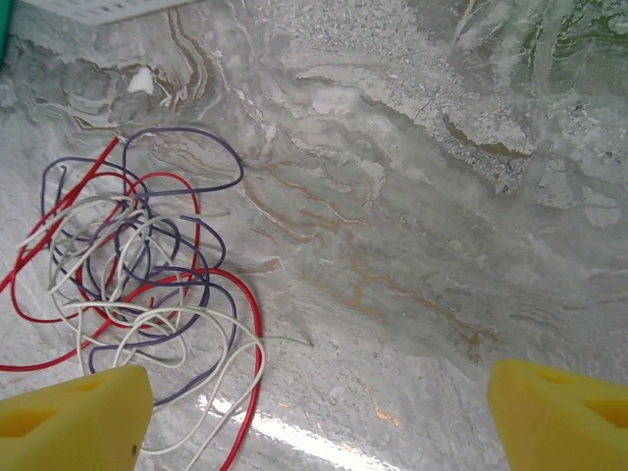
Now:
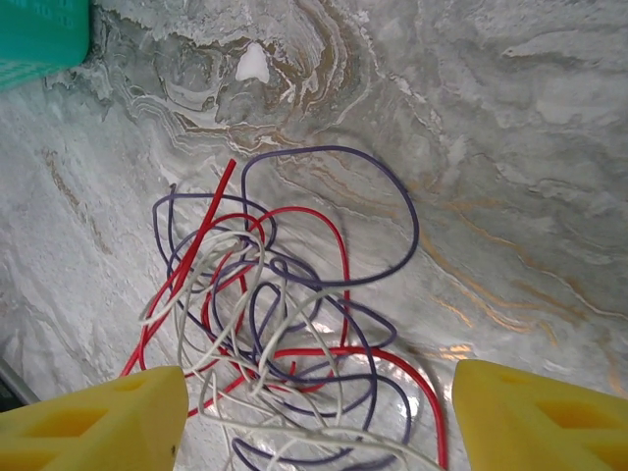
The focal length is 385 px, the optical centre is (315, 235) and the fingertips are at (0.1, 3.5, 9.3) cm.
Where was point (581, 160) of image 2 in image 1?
[334, 133]
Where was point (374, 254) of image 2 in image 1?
[218, 206]
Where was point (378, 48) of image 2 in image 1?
[226, 72]
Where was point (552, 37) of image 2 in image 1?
[319, 68]
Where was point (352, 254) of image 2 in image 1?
[203, 208]
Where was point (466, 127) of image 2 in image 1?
[276, 118]
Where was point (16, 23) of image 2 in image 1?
out of view
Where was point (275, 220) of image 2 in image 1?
[146, 186]
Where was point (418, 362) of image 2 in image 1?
[245, 279]
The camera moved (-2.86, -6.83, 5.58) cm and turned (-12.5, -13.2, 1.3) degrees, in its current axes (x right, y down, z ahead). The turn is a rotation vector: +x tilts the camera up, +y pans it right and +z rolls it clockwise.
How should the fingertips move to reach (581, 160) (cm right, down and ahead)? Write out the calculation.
Same point in image 1: (334, 133)
Lens distortion: small
Corrected for the turn = (334, 133) rotated by (12.5, 13.2, -1.3) degrees = (428, 28)
Shift in x = 428 - 581 = -153 px
Pixels from centre = 428 - 315 = 113 px
Depth = (focal length × move right - pixels from centre × move ahead) / shift = (385 × (-2.86) - 113 × 5.58) / (-153) = (-1101.1 - 630.54) / (-153) = -1731.64 / (-153) = 11.3 cm
Right of the camera = (x - centre x) × depth / focal length = (581 - 315) × 11.3 / 385 = 7.8 cm
Down from the camera = (y - centre y) × depth / focal length = (160 - 235) × 11.3 / 385 = -2.2 cm
Offset = (right, down, depth) - fingertips = (7.8, -2.2, 11.3) - (0.1, 3.5, 9.3) = (7.7, -5.7, 2.0) cm
Would closing now pinch that exact spot? no
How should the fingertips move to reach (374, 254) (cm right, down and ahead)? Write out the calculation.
Same point in image 1: (218, 206)
Lens distortion: small
Corrected for the turn = (218, 206) rotated by (12.5, 13.2, -1.3) degrees = (305, 122)
Shift in y = 122 - 254 = -132 px
Pixels from centre = 122 - 235 = -113 px
Depth = (focal length × move down - pixels from centre × move ahead) / shift = (385 × (-6.83) - (-113) × 5.58) / (-132) = (-2629.55 - (-630.54)) / (-132) = -1999.01 / (-132) = 15.1 cm
Right of the camera = (x - centre x) × depth / focal length = (374 - 315) × 15.1 / 385 = 2.3 cm
Down from the camera = (y - centre y) × depth / focal length = (254 - 235) × 15.1 / 385 = 0.7 cm
Offset = (right, down, depth) - fingertips = (2.3, 0.7, 15.1) - (0.1, 3.5, 9.3) = (2.2, -2.8, 5.8) cm
Would closing now pinch that exact spot? no
